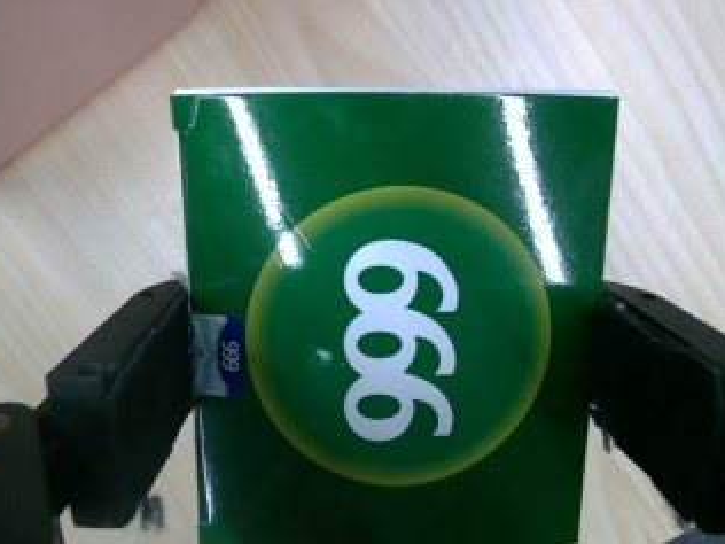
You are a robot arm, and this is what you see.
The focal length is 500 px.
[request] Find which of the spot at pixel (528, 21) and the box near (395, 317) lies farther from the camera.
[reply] spot at pixel (528, 21)
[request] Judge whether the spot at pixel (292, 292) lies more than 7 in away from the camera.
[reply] no
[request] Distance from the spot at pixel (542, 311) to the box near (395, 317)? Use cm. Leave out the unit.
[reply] 2.5
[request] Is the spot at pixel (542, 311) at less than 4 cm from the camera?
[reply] no
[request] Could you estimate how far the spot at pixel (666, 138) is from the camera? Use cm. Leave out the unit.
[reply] 22.4
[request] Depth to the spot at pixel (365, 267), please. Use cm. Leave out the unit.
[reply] 8.5
